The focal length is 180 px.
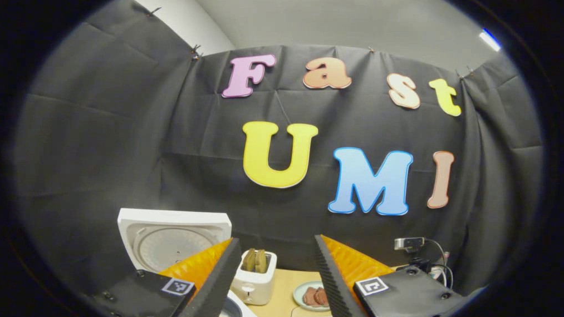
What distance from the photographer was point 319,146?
787mm

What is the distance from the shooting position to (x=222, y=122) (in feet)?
2.92

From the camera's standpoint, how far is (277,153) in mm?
827

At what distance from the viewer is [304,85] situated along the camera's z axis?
2.790 ft

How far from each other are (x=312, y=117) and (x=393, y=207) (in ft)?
1.99

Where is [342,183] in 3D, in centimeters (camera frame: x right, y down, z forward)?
(26.4, 12.3, 73.3)

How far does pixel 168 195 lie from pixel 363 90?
1258mm

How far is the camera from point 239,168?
83.2 centimetres

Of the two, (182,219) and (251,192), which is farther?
(251,192)

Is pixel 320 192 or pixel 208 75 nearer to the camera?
pixel 320 192

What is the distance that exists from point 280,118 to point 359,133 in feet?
1.26

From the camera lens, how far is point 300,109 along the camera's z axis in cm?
83.4

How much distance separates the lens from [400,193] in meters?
0.66

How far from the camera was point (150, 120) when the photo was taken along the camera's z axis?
30.78 inches

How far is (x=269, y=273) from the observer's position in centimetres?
48.0

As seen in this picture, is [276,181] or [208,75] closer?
[276,181]

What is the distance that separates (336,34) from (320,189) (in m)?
2.42

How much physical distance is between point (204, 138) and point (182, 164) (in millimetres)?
212

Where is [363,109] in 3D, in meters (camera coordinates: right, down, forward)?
(0.392, -0.266, 0.762)

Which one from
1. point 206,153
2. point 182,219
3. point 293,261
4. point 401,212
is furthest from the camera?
point 206,153

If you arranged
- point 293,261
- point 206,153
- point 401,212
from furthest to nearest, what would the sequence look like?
point 206,153, point 293,261, point 401,212

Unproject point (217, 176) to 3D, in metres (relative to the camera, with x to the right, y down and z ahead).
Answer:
(-0.320, 0.099, 0.846)

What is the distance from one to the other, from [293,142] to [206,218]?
555 millimetres
